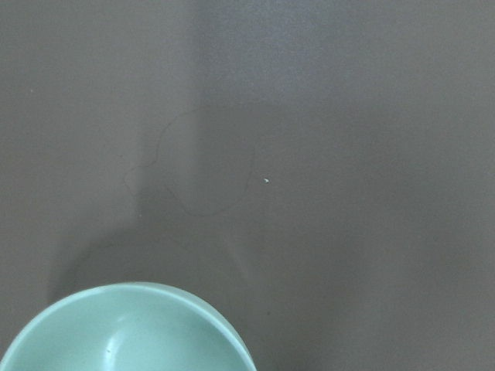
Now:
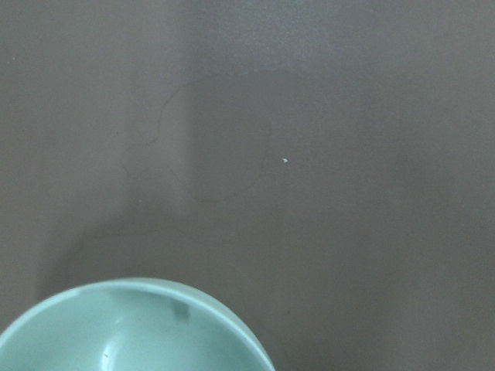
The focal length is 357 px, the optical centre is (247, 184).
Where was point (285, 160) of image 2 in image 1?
[266, 180]
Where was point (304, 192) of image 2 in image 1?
[283, 208]
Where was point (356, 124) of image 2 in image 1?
[329, 149]
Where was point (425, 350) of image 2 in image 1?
[388, 347]
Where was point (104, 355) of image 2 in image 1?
[107, 350]
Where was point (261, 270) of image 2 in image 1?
[245, 276]
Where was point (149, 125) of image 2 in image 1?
[149, 149]
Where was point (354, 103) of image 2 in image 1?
[327, 131]
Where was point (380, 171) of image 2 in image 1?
[349, 190]
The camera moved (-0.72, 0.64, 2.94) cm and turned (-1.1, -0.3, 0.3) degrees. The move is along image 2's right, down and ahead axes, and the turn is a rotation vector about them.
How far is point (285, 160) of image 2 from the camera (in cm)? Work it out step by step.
In image 1: (266, 180)
Lens distortion: small
Corrected for the turn = (266, 180) rotated by (1.1, 0.3, -0.3) degrees = (268, 173)
Shift in x = 268 − 285 = -17 px
Pixels from centre = 268 − 247 = 21 px
Depth = (focal length × move right − pixels from centre × move ahead) ÷ shift = (357 × (-0.72) − 21 × 2.94) ÷ (-17) = (-257.04 − 61.74) ÷ (-17) = -318.78 ÷ (-17) = 18.8 cm
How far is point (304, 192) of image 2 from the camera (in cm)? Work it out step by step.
In image 1: (283, 208)
Lens distortion: small
Corrected for the turn = (283, 208) rotated by (1.1, 0.3, -0.3) degrees = (285, 201)
Shift in x = 285 − 304 = -19 px
Pixels from centre = 285 − 247 = 38 px
Depth = (focal length × move right − pixels from centre × move ahead) ÷ shift = (357 × (-0.72) − 38 × 2.94) ÷ (-19) = (-257.04 − 111.72) ÷ (-19) = -368.76 ÷ (-19) = 19.4 cm
